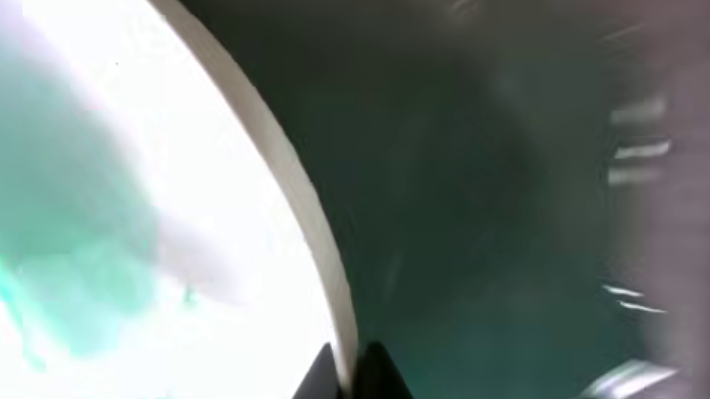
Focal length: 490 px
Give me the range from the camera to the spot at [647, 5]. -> 11.6 centimeters.
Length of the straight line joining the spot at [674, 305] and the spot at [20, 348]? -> 17.9 centimeters.
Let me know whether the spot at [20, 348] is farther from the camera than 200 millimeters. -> Nope.
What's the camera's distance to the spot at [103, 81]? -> 10.9 centimeters.
